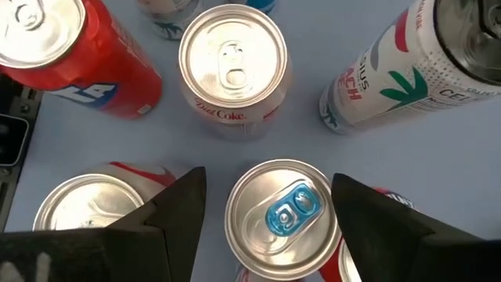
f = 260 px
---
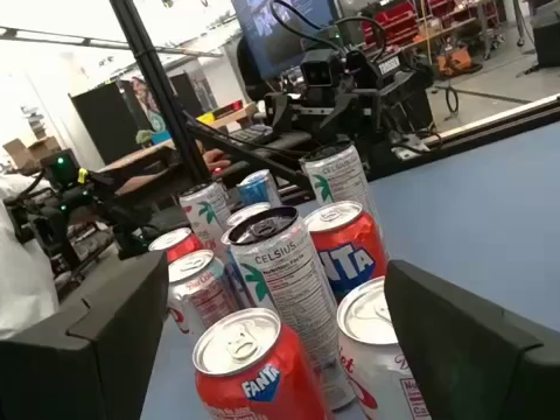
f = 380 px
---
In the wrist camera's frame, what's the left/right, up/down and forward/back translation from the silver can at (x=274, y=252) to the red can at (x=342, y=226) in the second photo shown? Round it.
right 6 cm, then up 2 cm, then forward 5 cm
